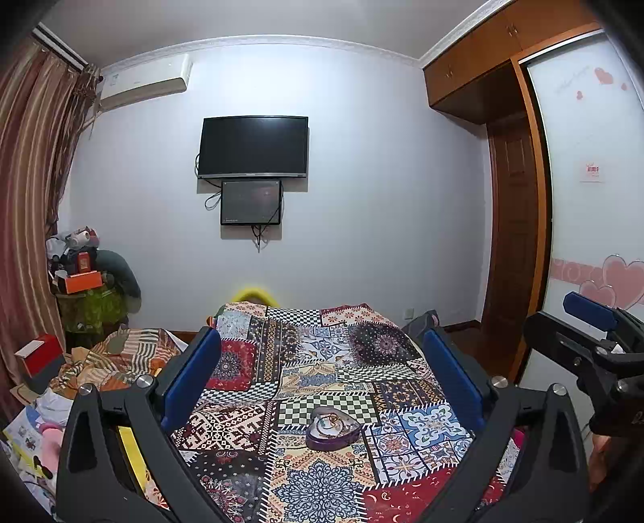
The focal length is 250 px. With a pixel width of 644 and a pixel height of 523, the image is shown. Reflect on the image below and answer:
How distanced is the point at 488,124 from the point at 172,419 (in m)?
2.709

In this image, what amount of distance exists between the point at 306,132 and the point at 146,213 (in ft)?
4.145

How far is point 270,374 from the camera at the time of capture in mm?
710

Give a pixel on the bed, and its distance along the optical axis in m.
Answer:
[282,402], 0.479 m

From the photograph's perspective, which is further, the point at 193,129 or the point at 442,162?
the point at 442,162

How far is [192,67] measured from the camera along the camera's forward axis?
129.7cm

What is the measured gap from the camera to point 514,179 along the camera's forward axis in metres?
1.553

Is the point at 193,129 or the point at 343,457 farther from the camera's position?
the point at 193,129

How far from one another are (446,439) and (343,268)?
1.458m

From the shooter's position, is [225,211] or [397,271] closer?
[225,211]

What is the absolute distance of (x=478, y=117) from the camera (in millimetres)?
1650

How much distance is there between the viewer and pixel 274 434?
38.4cm

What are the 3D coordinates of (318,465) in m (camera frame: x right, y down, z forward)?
(-0.008, 0.340, 0.302)

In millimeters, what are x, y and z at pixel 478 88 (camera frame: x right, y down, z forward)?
(1131, -1238, 1199)

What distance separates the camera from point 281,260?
5.455 feet

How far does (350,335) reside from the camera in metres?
0.957

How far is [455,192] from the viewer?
1.857m

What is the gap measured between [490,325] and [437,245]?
0.969m

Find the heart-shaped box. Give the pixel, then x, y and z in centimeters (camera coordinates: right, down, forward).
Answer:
(333, 427), at (2.0, 31.4, 38.3)
